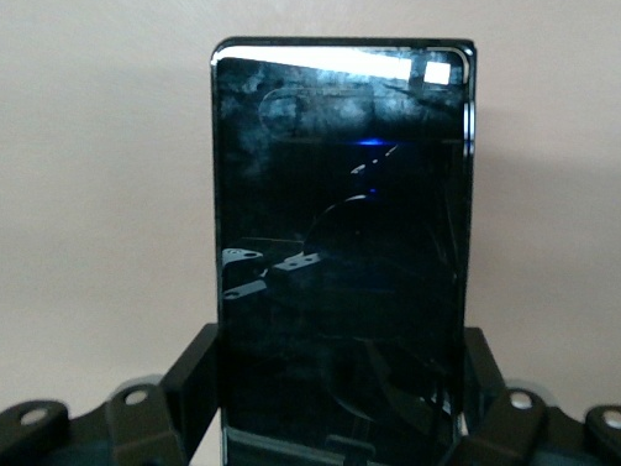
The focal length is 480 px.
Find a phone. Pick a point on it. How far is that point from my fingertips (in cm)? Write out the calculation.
Where the fingertips would meet: pixel (346, 345), depth: about 16.4 cm
Phone: pixel (343, 137), depth: about 13.0 cm
Ahead = object depth - fingertip depth = 13.0 - 16.4 = -3.4 cm
Right of the fingertips: about 0.1 cm
Down from the fingertips: about -6.9 cm
Distance = sqrt(ahead^2 + right^2 + down^2) = sqrt((-3.4)^2 + 0.1^2 + (-6.9)^2) = 7.7 cm
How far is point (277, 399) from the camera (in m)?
0.139
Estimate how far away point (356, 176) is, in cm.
13.1
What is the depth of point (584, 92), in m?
0.244
